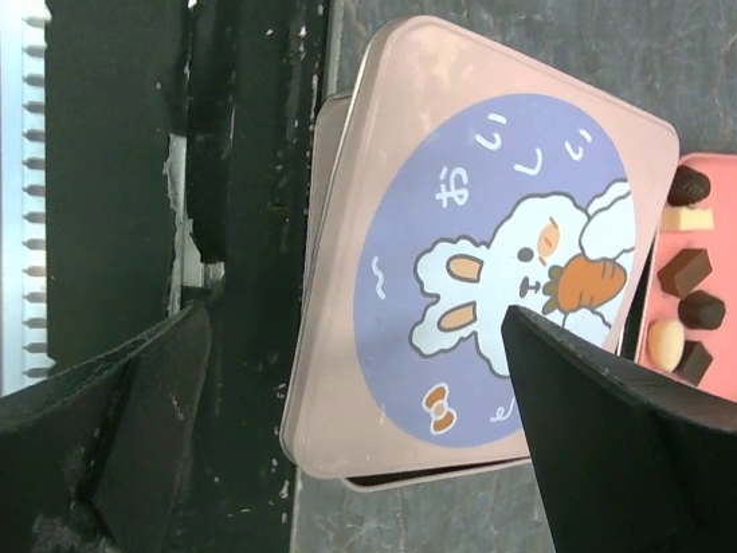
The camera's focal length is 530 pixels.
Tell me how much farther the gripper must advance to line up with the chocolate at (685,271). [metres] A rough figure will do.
Approximately 0.14 m
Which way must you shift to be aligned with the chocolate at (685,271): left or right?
Right
